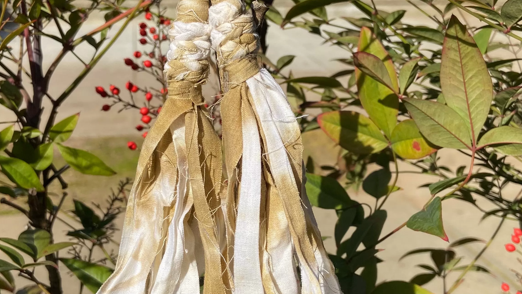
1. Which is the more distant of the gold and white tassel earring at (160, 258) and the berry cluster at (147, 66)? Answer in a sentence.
Seen from the camera, of the gold and white tassel earring at (160, 258) and the berry cluster at (147, 66) the further one is the berry cluster.
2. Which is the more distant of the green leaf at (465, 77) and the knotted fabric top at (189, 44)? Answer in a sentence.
Seen from the camera, of the green leaf at (465, 77) and the knotted fabric top at (189, 44) the further one is the green leaf.
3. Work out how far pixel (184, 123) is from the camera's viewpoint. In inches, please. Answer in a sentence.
From the lens, pixel (184, 123) is about 13.7 in away.
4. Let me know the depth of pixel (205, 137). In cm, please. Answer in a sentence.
Along the camera's viewing axis, pixel (205, 137) is 34.8 cm out.
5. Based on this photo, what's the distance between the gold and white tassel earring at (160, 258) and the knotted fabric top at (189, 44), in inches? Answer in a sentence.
The direct distance between the gold and white tassel earring at (160, 258) and the knotted fabric top at (189, 44) works out to 3.2 in.
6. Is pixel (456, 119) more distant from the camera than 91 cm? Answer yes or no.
no
